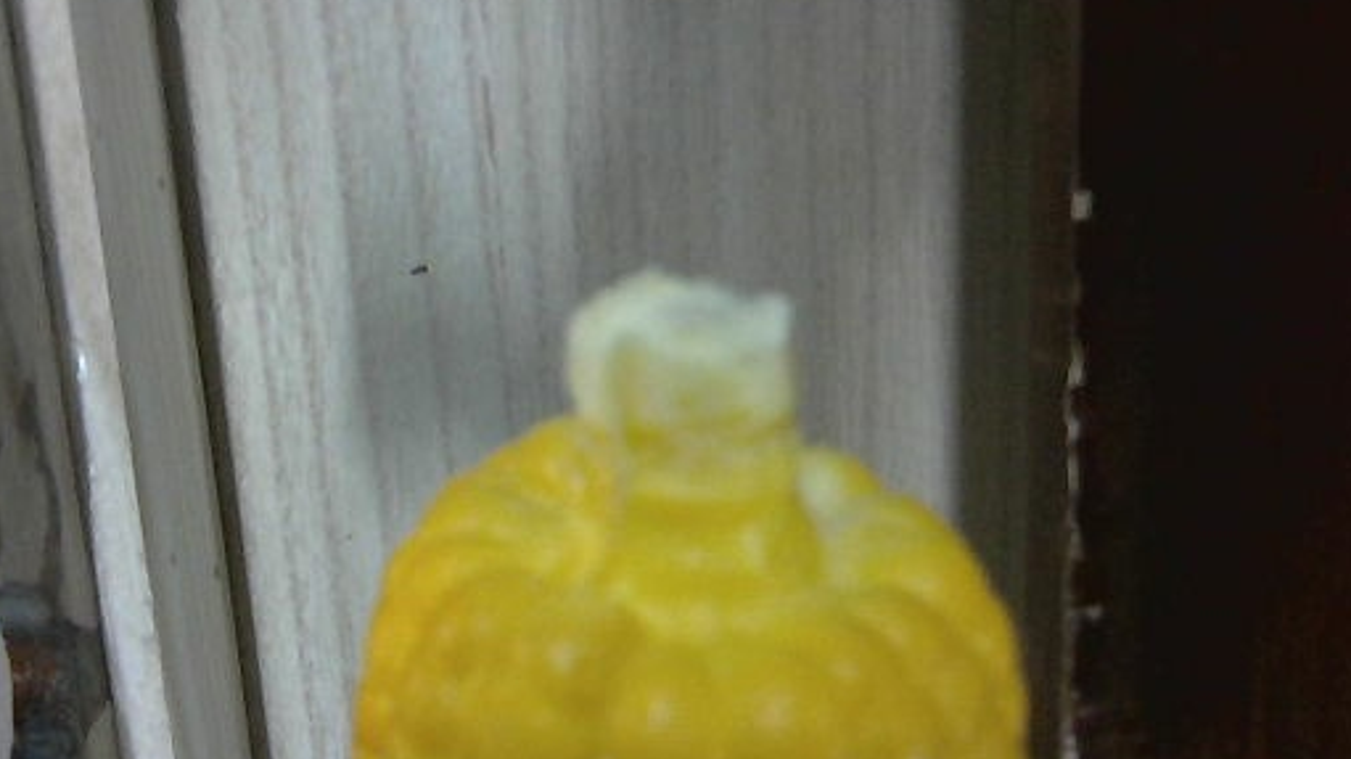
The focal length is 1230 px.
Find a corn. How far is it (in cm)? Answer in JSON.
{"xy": [694, 696], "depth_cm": 10.8}
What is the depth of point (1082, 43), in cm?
12.6
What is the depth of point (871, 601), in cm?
11.9
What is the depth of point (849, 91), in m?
0.213
